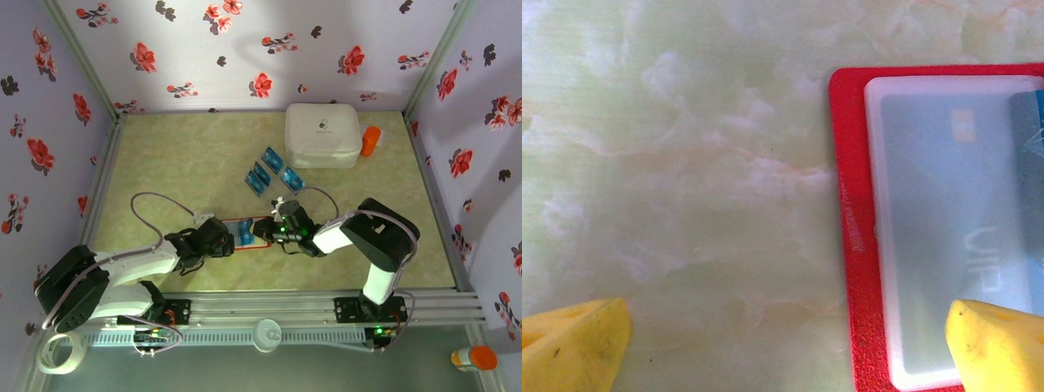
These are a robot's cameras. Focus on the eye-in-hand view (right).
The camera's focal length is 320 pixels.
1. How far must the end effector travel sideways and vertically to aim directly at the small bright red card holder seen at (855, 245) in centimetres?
right by 2.2, up by 0.9
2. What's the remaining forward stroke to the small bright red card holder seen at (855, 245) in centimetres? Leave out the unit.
1.4
